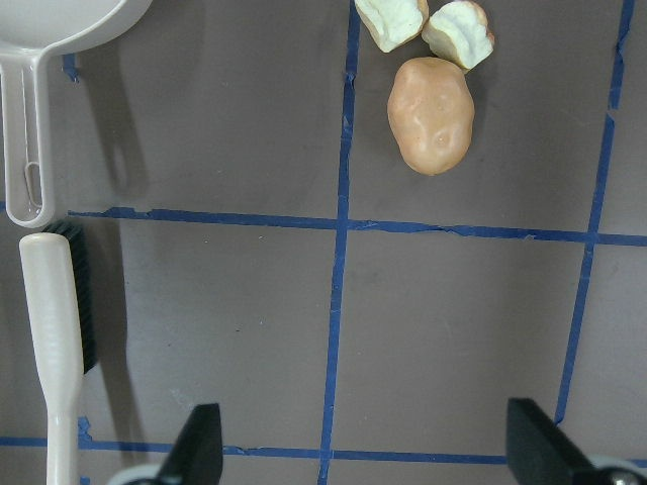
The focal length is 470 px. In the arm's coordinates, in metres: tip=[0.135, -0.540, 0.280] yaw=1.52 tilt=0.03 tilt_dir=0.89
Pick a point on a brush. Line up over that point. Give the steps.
Brush: at (53, 255)
Where the gripper would land: (331, 265)
Offset right in the image ≈ -0.227 m
Offset up in the image ≈ 0.023 m
Image right, in the arm's axes = (cos(yaw), sin(yaw)) = (cos(1.52), sin(1.52)) = (0.051, 0.999)
Image up, in the arm's axes = (-sin(yaw), cos(yaw)) = (-0.999, 0.051)
Move = offset right × image right + offset up × image up = -0.227 × (0.051, 0.999) + 0.023 × (-0.999, 0.051) = (-0.035, -0.226) m
Target = tip + move = (0.135, -0.540) + (-0.035, -0.226) = (0.100, -0.766) m
Length of the move = √((-0.035)² + (-0.226)²) = 0.229 m
Already lined up (within 0.02 m)? 0.229 ≥ 0.02, so no
